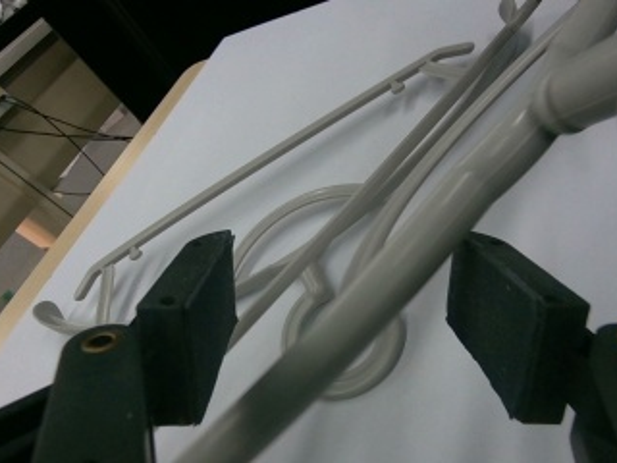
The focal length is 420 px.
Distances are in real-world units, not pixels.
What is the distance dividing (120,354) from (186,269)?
2.3cm

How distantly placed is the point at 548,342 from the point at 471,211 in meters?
0.025

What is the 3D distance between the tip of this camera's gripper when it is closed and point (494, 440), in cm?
10.6

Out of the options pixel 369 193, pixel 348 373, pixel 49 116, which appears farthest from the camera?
pixel 49 116

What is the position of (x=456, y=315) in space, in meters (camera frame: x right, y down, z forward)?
(0.035, 0.020, 0.098)

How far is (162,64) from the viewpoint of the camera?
53.66 inches

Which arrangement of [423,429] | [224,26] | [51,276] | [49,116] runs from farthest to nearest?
1. [49,116]
2. [224,26]
3. [51,276]
4. [423,429]

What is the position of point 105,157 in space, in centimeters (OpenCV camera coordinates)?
(-86.4, -31.5, 177.6)

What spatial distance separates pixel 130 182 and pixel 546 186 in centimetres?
39.5

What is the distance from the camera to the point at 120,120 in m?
1.800

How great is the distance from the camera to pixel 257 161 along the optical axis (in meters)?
0.320

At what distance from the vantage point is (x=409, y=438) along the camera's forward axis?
17.4cm

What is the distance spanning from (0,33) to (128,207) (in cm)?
99.0

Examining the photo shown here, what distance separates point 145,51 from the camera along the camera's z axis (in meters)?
1.333

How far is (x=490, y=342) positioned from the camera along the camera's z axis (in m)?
0.084

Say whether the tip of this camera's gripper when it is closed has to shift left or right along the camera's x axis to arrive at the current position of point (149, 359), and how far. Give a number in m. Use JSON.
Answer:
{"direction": "left", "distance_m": 0.038}

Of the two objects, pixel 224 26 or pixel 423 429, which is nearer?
pixel 423 429

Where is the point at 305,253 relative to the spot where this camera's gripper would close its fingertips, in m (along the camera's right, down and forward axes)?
(-0.012, 0.006, 0.138)

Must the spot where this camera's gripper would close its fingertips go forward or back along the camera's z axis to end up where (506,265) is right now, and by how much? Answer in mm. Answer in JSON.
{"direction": "back", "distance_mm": 33}

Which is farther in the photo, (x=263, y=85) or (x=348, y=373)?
(x=263, y=85)

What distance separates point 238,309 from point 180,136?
27.5 cm

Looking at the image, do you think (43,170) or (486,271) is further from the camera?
(43,170)

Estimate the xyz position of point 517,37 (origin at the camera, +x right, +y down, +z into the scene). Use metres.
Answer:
(0.148, -0.137, 0.293)

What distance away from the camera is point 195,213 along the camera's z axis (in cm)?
35.5

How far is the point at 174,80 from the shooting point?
55.45 inches

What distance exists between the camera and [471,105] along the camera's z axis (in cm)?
26.7

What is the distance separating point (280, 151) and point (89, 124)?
1.595m
